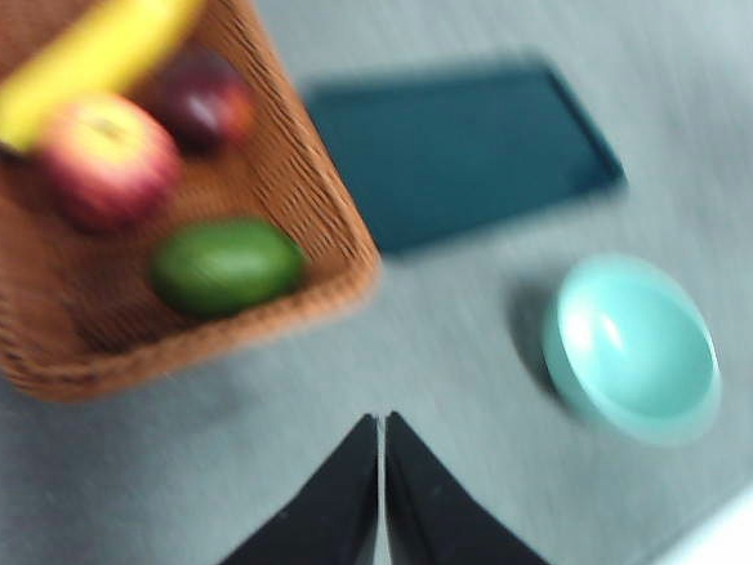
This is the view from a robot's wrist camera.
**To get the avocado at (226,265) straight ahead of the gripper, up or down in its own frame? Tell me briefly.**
You'd move down.

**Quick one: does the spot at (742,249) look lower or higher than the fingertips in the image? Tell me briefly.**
In the image, the spot at (742,249) appears higher than the fingertips.

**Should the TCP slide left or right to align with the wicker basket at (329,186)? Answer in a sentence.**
Horizontally, the wicker basket at (329,186) is offset from the gripper to the left.

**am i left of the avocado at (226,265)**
No

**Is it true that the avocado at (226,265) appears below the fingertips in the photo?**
No.

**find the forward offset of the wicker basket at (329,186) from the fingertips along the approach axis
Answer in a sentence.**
Along the tool axis, the wicker basket at (329,186) sits beyond the tool tip by 10.1 in.

